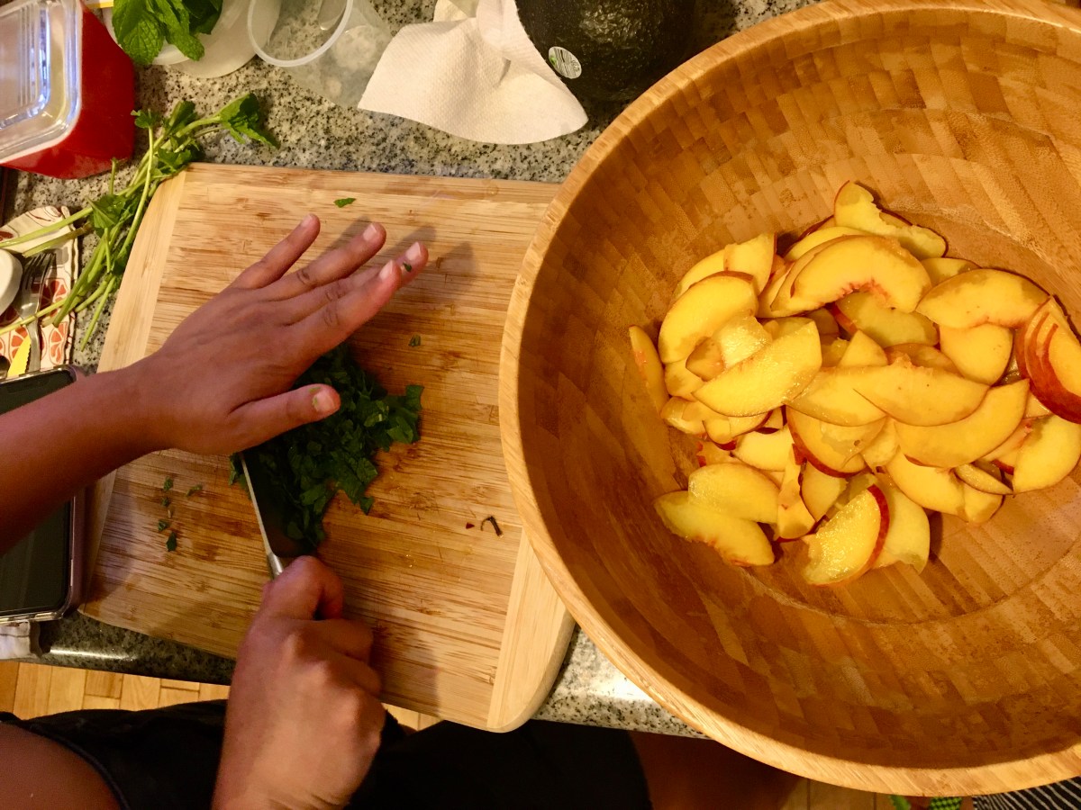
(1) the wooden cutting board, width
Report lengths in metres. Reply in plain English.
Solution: The wooden cutting board has a width of 0.26 m.
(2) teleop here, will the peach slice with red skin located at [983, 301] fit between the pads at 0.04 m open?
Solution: yes
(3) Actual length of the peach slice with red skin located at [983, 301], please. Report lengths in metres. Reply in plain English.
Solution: Tip to tip, the peach slice with red skin located at [983, 301] measures about 0.06 m.
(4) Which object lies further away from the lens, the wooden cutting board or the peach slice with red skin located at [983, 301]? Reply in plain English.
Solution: Between the peach slice with red skin located at [983, 301] and the wooden cutting board, the one that lies farther from the camera is the wooden cutting board.
